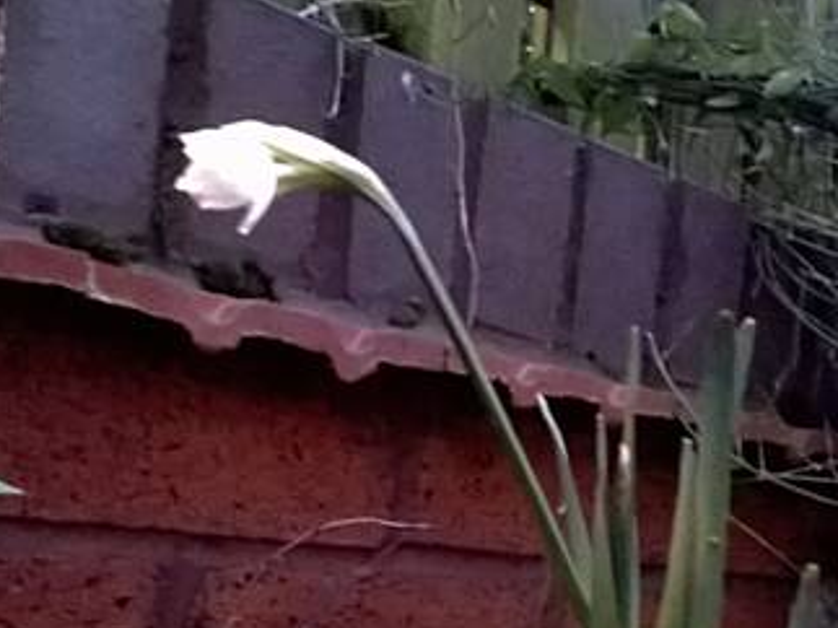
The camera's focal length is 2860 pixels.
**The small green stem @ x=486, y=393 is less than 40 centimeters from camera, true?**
No

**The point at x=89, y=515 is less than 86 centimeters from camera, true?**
No

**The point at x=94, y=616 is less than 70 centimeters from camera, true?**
No

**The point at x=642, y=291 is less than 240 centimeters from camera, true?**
Yes

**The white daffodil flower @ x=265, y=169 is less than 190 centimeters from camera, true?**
Yes

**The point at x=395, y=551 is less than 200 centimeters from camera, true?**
Yes

